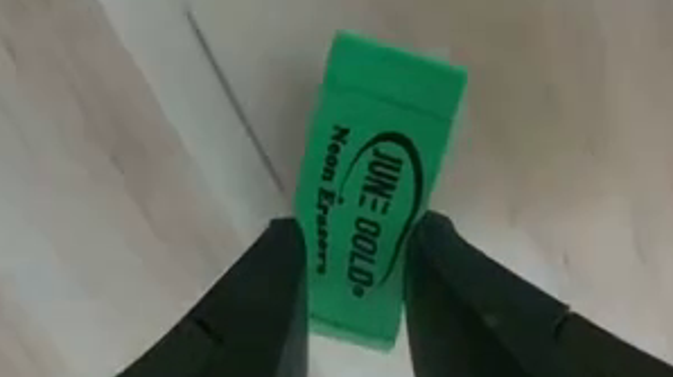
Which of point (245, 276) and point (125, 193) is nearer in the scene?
point (245, 276)

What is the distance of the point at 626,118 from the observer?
0.362 ft

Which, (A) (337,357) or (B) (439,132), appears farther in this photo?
(A) (337,357)

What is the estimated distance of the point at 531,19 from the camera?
107 millimetres

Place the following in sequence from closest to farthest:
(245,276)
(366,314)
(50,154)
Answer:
(245,276) → (366,314) → (50,154)

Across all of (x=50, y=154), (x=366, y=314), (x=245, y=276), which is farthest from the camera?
(x=50, y=154)

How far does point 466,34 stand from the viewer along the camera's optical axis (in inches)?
4.28

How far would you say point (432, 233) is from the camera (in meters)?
0.10

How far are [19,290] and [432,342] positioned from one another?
3.28 inches

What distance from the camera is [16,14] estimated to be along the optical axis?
0.12m

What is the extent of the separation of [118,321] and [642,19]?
0.10 meters

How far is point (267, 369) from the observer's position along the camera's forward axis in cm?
6.4

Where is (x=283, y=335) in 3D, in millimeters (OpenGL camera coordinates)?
(-5, -14, -71)

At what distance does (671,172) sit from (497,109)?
28 mm

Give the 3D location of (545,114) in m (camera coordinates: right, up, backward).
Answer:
(0.031, 0.011, -0.112)

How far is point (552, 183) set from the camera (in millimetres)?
116

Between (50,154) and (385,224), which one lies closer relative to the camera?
(385,224)

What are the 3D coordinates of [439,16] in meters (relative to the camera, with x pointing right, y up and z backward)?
(0.015, 0.026, -0.108)

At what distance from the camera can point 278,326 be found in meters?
0.07

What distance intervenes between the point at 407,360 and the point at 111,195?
5.9cm

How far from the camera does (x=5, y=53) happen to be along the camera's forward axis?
0.12 meters

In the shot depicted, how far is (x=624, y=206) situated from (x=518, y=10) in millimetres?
35
